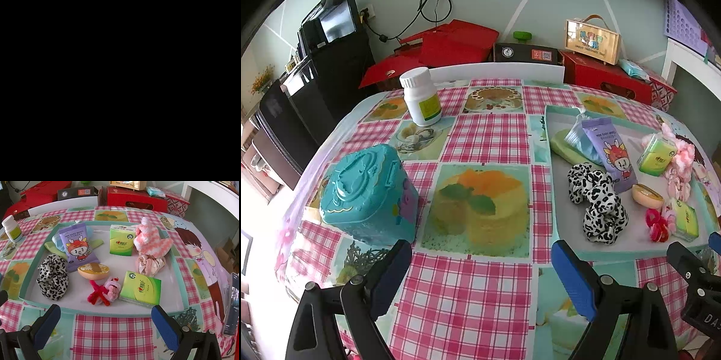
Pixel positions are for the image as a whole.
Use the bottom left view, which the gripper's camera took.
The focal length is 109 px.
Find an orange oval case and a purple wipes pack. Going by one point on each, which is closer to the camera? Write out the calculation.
Orange oval case: at (93, 270), depth ≈ 16.8 cm
Purple wipes pack: at (78, 249), depth ≈ 20.1 cm
Comparison: 16.8 < 20.1
Closer to the camera: orange oval case
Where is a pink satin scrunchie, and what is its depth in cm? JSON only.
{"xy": [150, 264], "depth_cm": 18.3}
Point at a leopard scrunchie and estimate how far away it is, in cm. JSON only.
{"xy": [53, 277], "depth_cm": 16.8}
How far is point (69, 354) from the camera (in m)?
0.123
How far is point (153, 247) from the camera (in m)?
0.178
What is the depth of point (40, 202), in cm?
40.8
